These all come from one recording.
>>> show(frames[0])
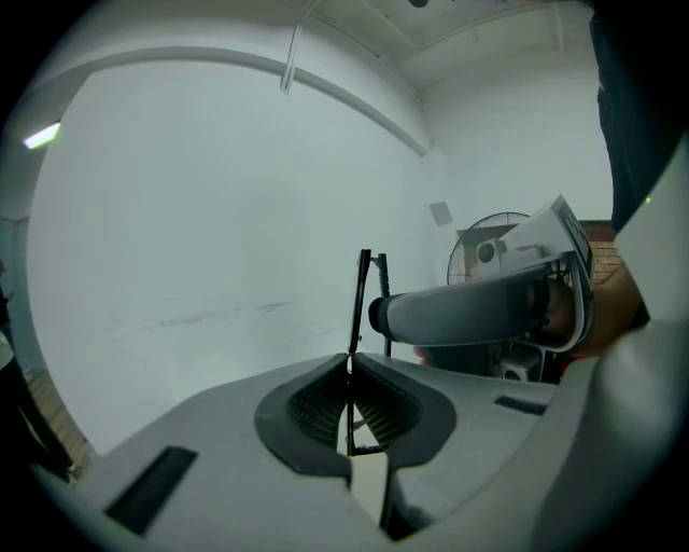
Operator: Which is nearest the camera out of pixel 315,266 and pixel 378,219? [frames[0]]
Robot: pixel 315,266
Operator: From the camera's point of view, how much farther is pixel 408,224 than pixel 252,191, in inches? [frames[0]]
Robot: 22.4 in
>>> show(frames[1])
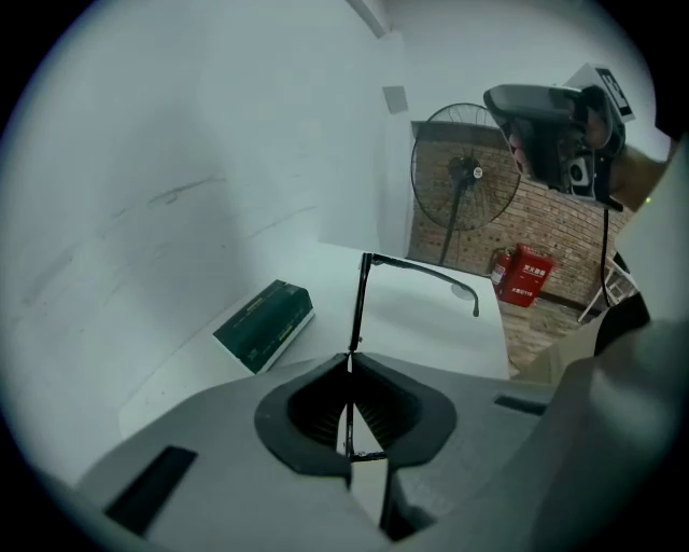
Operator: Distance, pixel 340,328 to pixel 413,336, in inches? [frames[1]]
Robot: 5.5 in
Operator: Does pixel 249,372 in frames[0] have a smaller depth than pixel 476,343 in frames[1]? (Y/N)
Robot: N
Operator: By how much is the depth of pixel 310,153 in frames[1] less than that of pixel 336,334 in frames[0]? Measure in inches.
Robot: 8.9 in
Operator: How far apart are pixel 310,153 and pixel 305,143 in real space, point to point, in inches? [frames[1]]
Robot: 1.5 in
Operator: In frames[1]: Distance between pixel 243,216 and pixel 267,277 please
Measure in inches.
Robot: 7.4 in
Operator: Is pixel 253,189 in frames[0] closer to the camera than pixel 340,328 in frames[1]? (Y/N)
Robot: N
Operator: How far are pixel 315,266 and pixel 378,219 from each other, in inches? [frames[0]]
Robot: 18.0 in
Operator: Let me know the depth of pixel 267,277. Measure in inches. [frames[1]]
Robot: 18.0 in
